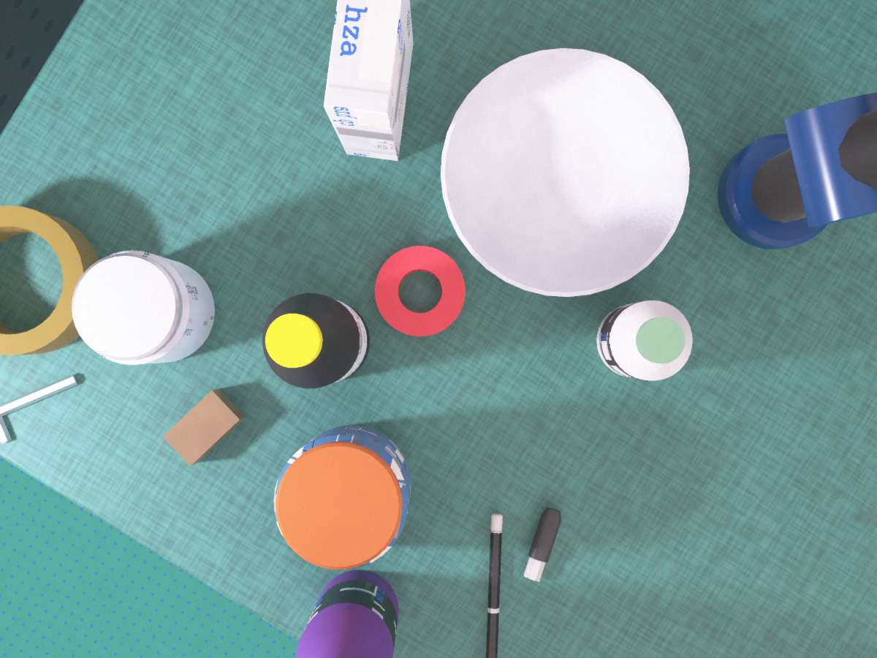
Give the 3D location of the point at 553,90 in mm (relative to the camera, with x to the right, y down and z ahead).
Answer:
(83, -173, 890)

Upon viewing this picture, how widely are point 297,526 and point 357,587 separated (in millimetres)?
85

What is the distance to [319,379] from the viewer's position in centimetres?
75.5

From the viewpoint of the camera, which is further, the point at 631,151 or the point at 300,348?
the point at 631,151

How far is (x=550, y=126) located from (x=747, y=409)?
255 millimetres

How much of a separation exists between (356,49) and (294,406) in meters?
0.29

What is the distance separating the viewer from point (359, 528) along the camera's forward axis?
785 mm

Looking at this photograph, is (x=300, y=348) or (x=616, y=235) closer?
(x=300, y=348)

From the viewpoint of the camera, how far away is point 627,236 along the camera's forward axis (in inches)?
35.01

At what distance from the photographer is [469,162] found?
34.93 inches

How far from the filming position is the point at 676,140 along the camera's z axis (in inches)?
33.85

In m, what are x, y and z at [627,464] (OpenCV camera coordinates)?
(0.140, 0.100, 0.907)

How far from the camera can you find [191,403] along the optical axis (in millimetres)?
908

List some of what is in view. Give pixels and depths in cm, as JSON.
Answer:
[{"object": "bottle", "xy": [644, 340], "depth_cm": 79.1}, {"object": "box", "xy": [370, 75], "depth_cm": 72.4}]

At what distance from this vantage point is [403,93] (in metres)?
0.86

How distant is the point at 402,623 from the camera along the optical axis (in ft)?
2.97

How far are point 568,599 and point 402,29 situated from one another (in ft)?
1.41
